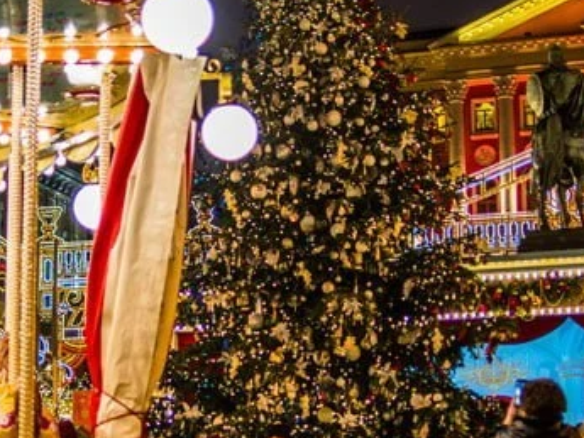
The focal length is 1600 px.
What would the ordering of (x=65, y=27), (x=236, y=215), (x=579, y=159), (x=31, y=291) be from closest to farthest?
(x=31, y=291) → (x=65, y=27) → (x=236, y=215) → (x=579, y=159)

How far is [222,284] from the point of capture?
19.0m

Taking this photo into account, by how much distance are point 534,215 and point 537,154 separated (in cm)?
239

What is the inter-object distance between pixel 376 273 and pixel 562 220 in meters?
8.80

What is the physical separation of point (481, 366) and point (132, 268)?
21.4 metres

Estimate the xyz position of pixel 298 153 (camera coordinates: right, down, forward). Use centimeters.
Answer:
(8, -78, 1909)

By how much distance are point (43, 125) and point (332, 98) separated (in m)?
7.31

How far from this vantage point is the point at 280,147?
1905 cm

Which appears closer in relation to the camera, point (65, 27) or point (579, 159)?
point (65, 27)

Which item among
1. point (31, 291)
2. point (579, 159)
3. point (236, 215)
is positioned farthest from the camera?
point (579, 159)

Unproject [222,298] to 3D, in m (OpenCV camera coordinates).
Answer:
(-0.82, 0.94, 18.79)

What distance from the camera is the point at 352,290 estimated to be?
18.7m

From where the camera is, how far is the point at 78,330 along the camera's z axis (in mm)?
25134

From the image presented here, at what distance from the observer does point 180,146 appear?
767 cm

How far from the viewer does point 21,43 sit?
10218mm

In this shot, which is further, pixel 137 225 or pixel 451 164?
pixel 451 164

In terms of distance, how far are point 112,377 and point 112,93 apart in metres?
3.95

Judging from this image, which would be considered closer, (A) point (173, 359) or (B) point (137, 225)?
(B) point (137, 225)

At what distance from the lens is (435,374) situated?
18.7m

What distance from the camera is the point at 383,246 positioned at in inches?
737

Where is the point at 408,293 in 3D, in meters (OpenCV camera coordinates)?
(1.37, 0.88, 18.81)

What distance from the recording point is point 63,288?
23.7 meters

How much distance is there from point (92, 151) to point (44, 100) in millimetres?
635
